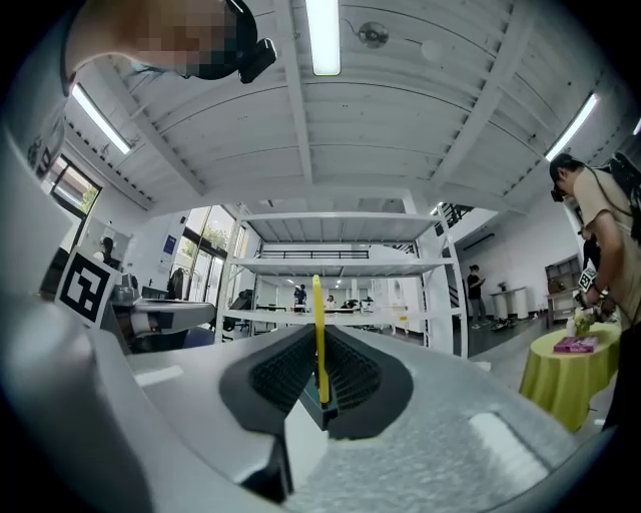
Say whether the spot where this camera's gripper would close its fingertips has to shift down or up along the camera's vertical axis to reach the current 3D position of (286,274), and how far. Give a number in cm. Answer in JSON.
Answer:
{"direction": "down", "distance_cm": 19.0}

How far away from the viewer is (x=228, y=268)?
1.115 metres

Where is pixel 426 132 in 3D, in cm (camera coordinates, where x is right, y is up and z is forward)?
(121.2, 137.7, 126.3)

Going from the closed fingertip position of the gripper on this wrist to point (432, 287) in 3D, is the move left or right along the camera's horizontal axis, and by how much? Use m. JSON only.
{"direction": "right", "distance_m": 1.212}

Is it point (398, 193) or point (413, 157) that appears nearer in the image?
point (413, 157)

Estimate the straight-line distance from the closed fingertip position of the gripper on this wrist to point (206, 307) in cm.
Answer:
15.1

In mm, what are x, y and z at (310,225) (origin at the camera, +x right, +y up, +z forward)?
(-97, 251, 1436)

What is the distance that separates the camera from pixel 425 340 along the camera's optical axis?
1.336m

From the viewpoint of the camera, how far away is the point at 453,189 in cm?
191.4

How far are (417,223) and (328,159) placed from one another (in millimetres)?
1330

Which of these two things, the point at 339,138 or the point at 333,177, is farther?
the point at 333,177

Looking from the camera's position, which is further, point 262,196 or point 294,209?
point 294,209

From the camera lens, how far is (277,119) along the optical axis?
4.117 feet

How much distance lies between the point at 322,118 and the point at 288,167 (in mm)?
796

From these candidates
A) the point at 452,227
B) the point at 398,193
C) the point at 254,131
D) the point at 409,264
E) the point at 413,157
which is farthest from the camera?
the point at 452,227

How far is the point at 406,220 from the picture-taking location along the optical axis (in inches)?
49.73

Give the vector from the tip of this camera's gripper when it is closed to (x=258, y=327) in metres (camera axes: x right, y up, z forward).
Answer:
(-1.936, -2.299, 4.155)

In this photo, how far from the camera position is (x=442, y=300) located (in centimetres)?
131.2

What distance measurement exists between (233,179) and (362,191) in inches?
76.14

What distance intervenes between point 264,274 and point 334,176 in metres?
1.582

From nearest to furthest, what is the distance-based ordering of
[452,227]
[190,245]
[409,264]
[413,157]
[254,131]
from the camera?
[409,264], [254,131], [413,157], [452,227], [190,245]

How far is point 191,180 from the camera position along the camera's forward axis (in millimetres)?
1811

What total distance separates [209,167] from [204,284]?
176.43 inches

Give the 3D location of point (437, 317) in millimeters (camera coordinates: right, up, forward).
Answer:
(878, -493, 928)

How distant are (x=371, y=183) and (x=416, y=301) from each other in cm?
285.6

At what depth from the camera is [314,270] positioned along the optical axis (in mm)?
1397

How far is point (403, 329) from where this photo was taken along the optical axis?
3700 millimetres
